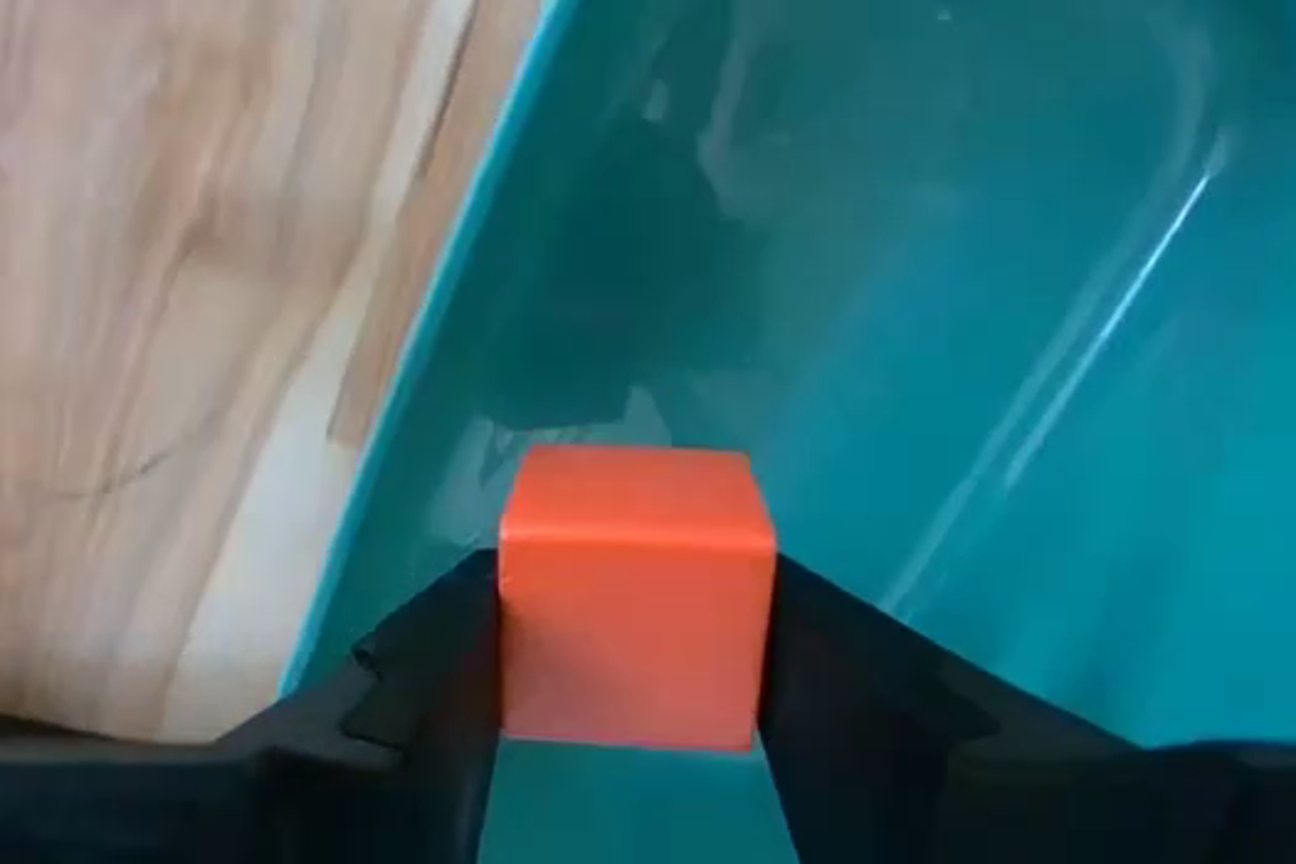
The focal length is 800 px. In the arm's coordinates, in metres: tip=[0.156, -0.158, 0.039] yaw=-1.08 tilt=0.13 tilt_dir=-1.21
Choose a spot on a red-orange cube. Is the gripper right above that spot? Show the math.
Red-orange cube: pixel (633, 593)
Going straight down, the gripper lands at: (632, 591)
Gap right in the image: about -0.003 m
Gap up in the image: about 0.011 m
Image right, in the arm's axes = (cos(yaw), sin(yaw)) = (cos(-1.08), sin(-1.08)) = (0.471, -0.882)
Image up, in the arm's axes = (-sin(yaw), cos(yaw)) = (0.882, 0.471)
Move = gap right * image right + gap up * image up = -0.003 * (0.471, -0.882) + 0.011 * (0.882, 0.471) = (0.008, 0.008) m
Target = tip + move = (0.156, -0.158) + (0.008, 0.008) = (0.164, -0.150) m
Distance to move = sqrt(0.008^2 + 0.008^2) = 0.011 m
Lined up (within 0.02 m)? 0.011 < 0.02, so yes
